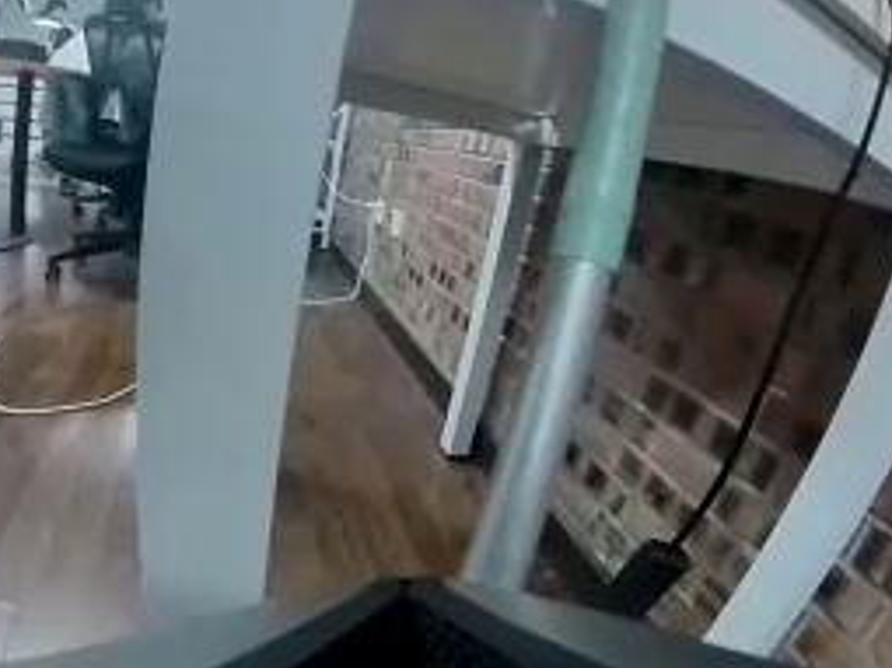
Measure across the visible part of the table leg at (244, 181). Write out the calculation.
Actual size ≈ 4.8 cm
Edge pixels: (152, 165), (317, 194)
Size in pixels = √((317 - 152)² + (194 - 165)²) = 168 px
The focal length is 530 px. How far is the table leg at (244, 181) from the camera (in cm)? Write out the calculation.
Depth = focal length · actual size / size in pixels = 530 · 4.8 / 168 = 15.1 cm
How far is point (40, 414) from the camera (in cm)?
95.5
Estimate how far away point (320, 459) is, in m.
1.05
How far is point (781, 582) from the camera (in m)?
0.41
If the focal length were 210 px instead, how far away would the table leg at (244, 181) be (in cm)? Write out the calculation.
Depth = focal length · actual size / size in pixels = 210 · 4.8 / 168 = 6.0 cm
